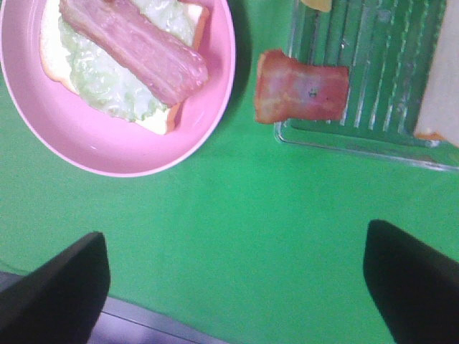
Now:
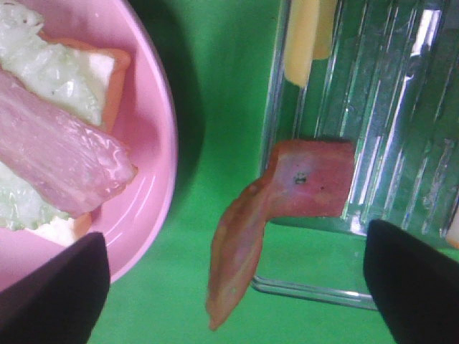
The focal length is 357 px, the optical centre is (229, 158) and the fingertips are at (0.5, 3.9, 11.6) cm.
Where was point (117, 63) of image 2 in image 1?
[203, 11]
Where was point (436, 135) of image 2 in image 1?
[403, 59]
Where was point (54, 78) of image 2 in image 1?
[169, 16]
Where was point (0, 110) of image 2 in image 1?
[136, 38]
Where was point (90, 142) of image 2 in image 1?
[184, 56]
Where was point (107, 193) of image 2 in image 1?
[192, 90]
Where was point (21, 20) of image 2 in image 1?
out of view
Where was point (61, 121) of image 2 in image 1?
[169, 43]
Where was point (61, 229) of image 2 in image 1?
[159, 120]
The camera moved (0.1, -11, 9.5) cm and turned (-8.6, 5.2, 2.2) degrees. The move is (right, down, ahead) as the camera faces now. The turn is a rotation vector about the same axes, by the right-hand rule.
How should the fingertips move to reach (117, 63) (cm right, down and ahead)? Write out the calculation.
Match in image 1: (203, 11)
Lens distortion: small
Without the rotation = (203, 11) rotated by (8.6, -5.2, -2.2) degrees = (159, -57)
Shift in y = -57 - 63 = -120 px
Pixels from centre = -57 - 158 = -215 px
Depth = (focal length · move down - pixels from centre · move ahead) / shift = (357 · (-11) - (-215) · 9.5) / (-120) = (-3927 - (-2042.5)) / (-120) = -1884.5 / (-120) = 15.7 cm
Right of the camera = (x - centre x) · depth / focal length = (117 - 229) · 15.7 / 357 = -4.9 cm
Down from the camera = (y - centre y) · depth / focal length = (63 - 158) · 15.7 / 357 = -4.2 cm
From the fingertips = (right, down, depth) - fingertips = (-4.9, -4.2, 15.7) - (0.5, 3.9, 11.6) = (-5.4, -8.1, 4.1) cm
Between the fingers? no
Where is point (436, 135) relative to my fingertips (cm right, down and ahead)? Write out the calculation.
Match in image 1: (403, 59)
Lens distortion: small
Without the rotation = (403, 59) rotated by (8.6, -5.2, -2.2) degrees = (368, -3)
Shift in y = -3 - 135 = -138 px
Pixels from centre = -3 - 158 = -161 px
Depth = (focal length · move down - pixels from centre · move ahead) / shift = (357 · (-11) - (-161) · 9.5) / (-138) = (-3927 - (-1529.5)) / (-138) = -2397.5 / (-138) = 17.4 cm
Right of the camera = (x - centre x) · depth / focal length = (436 - 229) · 17.4 / 357 = 10.1 cm
Down from the camera = (y - centre y) · depth / focal length = (135 - 158) · 17.4 / 357 = -1.1 cm
From the fingertips = (right, down, depth) - fingertips = (10.1, -1.1, 17.4) - (0.5, 3.9, 11.6) = (9.6, -5.0, 5.8) cm
Between the fingers? no
